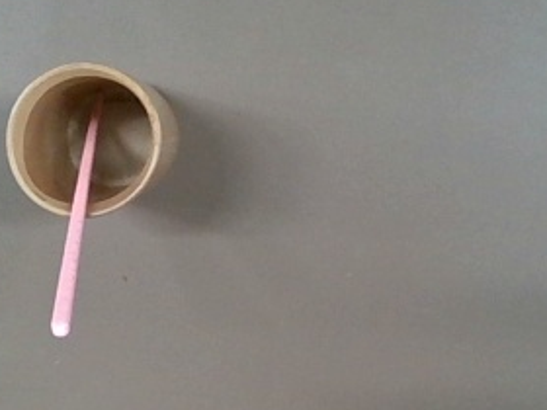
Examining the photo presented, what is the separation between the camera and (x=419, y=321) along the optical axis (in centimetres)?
54.5

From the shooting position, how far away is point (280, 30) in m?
0.521

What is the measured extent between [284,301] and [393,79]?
0.170m

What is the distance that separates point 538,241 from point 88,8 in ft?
1.139

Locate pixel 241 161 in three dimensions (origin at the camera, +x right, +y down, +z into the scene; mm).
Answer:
(-23, -29, 529)

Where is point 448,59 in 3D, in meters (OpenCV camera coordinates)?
(0.116, -0.096, 0.527)

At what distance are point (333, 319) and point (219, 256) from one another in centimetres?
9.3

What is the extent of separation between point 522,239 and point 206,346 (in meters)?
0.236

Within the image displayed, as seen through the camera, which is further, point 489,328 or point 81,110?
point 489,328

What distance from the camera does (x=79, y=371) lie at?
540 mm

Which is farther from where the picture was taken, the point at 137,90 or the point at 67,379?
the point at 67,379

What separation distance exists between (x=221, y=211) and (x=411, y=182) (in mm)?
133

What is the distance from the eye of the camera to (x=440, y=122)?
20.90 inches

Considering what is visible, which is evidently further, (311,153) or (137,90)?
(311,153)

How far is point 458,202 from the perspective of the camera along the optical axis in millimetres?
537

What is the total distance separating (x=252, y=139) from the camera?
20.76 inches

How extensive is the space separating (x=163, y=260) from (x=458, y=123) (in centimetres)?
22.4

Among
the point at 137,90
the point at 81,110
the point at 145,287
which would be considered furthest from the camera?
the point at 145,287

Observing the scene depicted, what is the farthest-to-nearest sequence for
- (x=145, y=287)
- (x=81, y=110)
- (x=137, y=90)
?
(x=145, y=287)
(x=81, y=110)
(x=137, y=90)

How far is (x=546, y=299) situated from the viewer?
0.547 meters

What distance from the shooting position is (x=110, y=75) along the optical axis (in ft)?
1.307

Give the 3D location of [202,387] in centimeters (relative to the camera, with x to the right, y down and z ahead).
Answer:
(-5.2, 13.4, 54.5)

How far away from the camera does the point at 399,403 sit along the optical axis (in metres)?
0.551
